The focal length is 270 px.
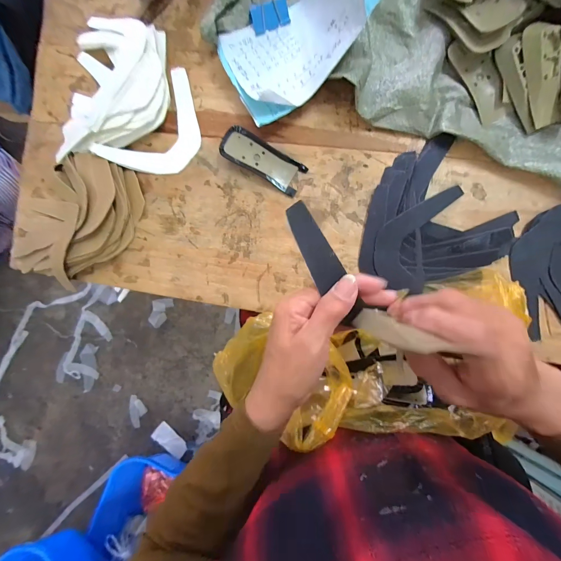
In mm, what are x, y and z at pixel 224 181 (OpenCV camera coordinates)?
(-80, -140, 387)

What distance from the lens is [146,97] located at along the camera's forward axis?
37.3cm

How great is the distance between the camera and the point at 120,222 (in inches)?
15.03

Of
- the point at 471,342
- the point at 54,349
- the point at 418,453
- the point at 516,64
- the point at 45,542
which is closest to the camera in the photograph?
the point at 471,342

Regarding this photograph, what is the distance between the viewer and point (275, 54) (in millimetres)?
366

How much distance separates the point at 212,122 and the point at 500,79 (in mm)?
368

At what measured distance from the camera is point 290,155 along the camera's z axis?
0.369 meters

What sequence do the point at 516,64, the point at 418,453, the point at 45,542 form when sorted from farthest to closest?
the point at 45,542 > the point at 516,64 > the point at 418,453

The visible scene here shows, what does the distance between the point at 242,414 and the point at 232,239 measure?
0.236 meters

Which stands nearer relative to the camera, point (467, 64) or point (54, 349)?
point (467, 64)

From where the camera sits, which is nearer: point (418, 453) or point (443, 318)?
point (443, 318)

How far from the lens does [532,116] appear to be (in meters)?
0.320

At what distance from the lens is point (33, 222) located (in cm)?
42.2

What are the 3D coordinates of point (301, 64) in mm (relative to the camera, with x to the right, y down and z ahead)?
(27, -283, 356)

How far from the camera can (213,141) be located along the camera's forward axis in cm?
39.3

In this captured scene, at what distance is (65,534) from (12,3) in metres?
1.608

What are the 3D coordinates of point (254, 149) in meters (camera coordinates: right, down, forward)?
(-0.035, -0.178, 0.370)

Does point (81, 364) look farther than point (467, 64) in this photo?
Yes

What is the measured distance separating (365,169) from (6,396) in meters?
1.767

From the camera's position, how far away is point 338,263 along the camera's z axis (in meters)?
0.208

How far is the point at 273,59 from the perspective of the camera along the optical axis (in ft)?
1.200

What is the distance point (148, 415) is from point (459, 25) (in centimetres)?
143.1

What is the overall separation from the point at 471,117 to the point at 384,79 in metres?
0.119
